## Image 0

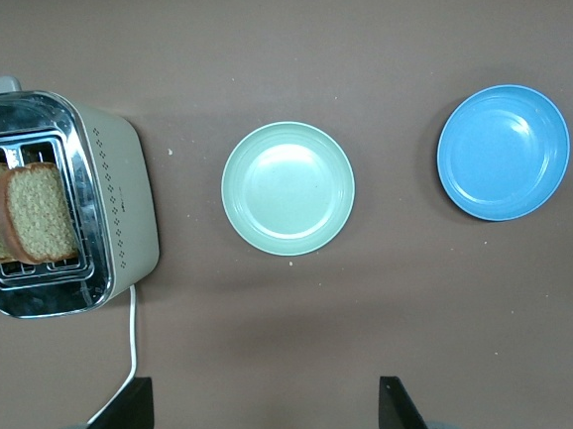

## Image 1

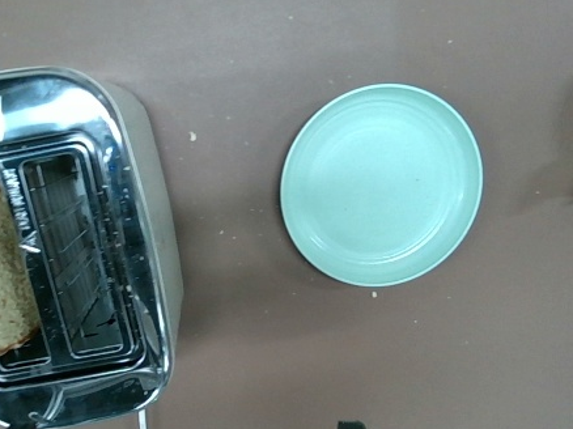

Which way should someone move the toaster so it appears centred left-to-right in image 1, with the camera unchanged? Right.
